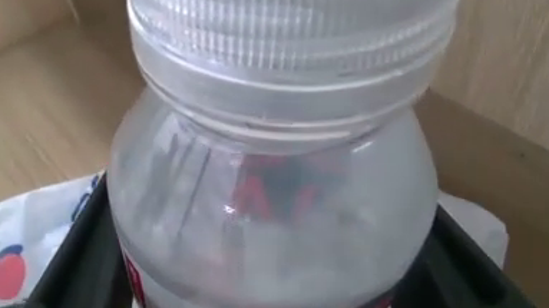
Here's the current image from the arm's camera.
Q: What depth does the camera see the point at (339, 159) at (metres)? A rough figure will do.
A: 0.07 metres
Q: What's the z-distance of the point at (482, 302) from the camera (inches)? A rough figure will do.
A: 3 inches
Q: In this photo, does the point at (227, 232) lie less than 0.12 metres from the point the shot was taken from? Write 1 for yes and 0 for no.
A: 1
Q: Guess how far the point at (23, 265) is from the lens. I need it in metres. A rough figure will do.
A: 0.22 metres
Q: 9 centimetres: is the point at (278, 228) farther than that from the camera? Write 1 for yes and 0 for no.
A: 0
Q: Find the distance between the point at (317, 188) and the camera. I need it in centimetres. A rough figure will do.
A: 7 centimetres
